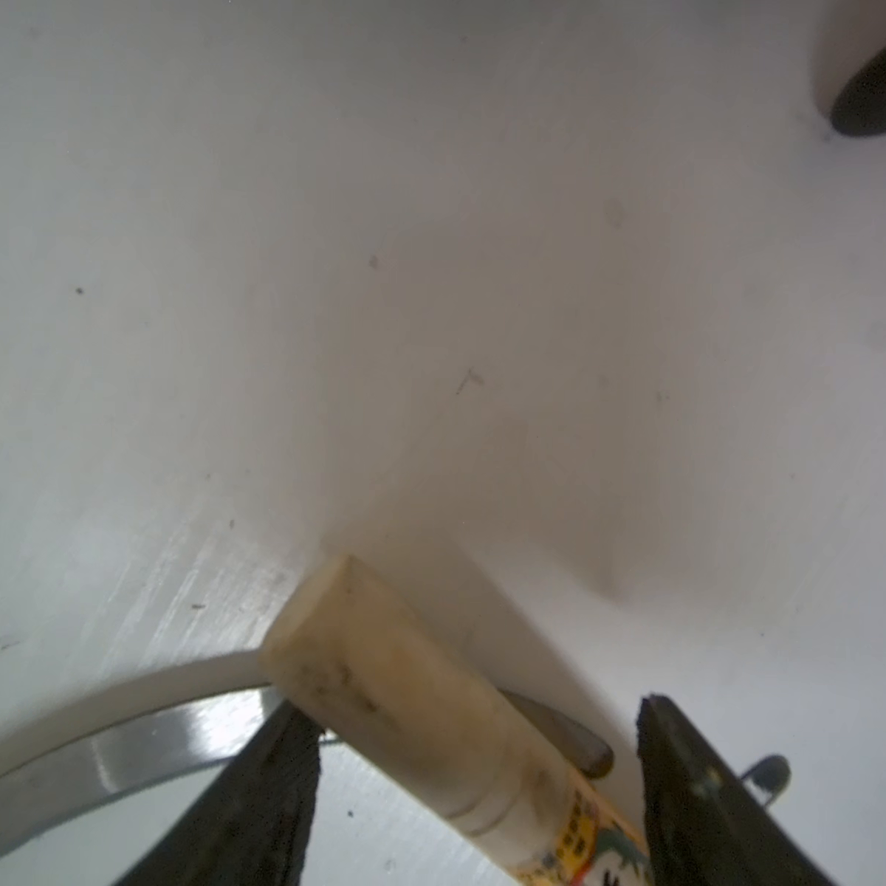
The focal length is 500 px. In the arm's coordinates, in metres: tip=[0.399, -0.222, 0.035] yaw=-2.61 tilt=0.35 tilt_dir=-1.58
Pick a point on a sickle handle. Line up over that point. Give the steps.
Sickle handle: pixel (378, 660)
Spot straight below the gripper: (479, 721)
Error right in the picture ≈ -0.018 m
Error up in the picture ≈ 0.020 m
Picture right, in the arm's axes = (cos(yaw), sin(yaw)) = (cos(-2.61), sin(-2.61)) = (-0.862, -0.507)
Picture up, in the arm's axes = (-sin(yaw), cos(yaw)) = (0.507, -0.862)
Move = error right × picture right + error up × picture up = -0.018 × (-0.862, -0.507) + 0.020 × (0.507, -0.862) = (0.026, -0.008) m
Target = tip + move = (0.399, -0.222) + (0.026, -0.008) = (0.425, -0.230) m
Distance to move = √(0.026² + (-0.008)²) = 0.027 m
Lined up to begin with (within 0.02 m)? 0.027 ≥ 0.02, so no
